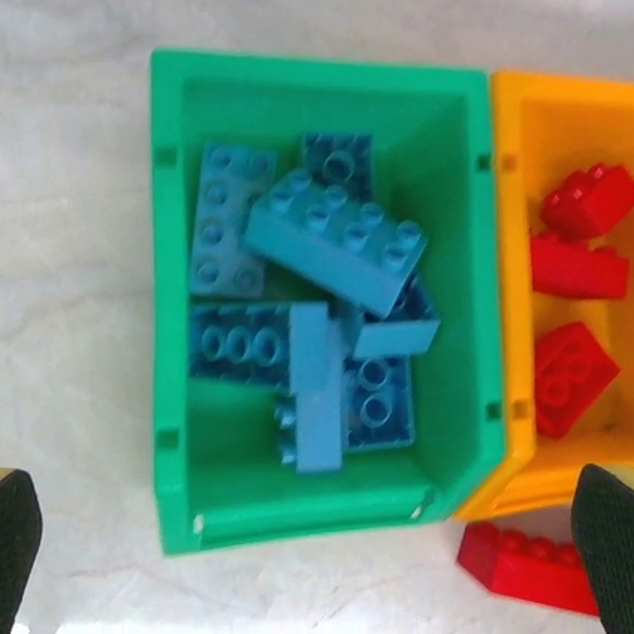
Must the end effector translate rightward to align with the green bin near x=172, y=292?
no

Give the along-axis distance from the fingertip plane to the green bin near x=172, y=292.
95 mm

